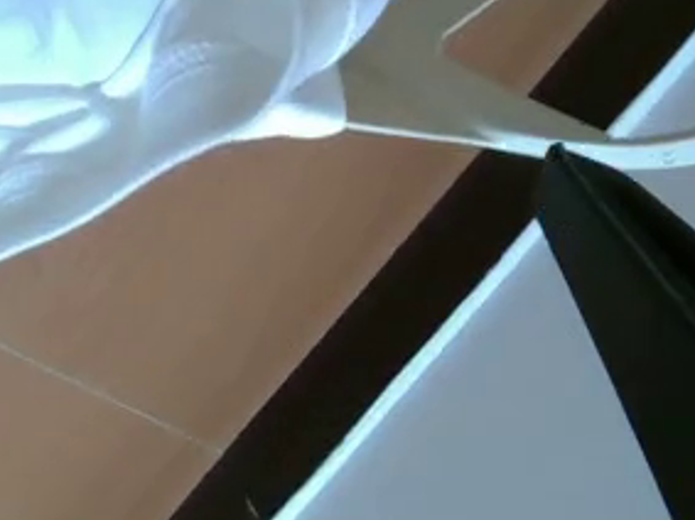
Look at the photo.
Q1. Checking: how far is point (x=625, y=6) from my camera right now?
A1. ~74.6 cm

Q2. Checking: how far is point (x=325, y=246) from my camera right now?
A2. ~73.3 cm

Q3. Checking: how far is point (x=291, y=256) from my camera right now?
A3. ~71.9 cm

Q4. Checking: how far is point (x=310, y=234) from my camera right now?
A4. ~71.8 cm

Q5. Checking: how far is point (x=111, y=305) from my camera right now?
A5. ~64.8 cm

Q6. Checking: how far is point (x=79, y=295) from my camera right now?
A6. ~62.8 cm

